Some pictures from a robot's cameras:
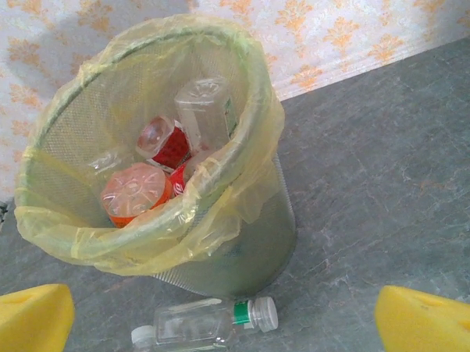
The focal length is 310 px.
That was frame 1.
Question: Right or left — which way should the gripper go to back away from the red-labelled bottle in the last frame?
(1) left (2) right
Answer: 2

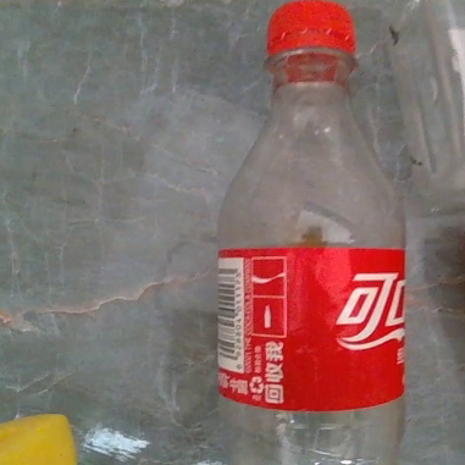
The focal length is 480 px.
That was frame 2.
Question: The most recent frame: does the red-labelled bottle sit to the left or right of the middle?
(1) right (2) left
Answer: 1

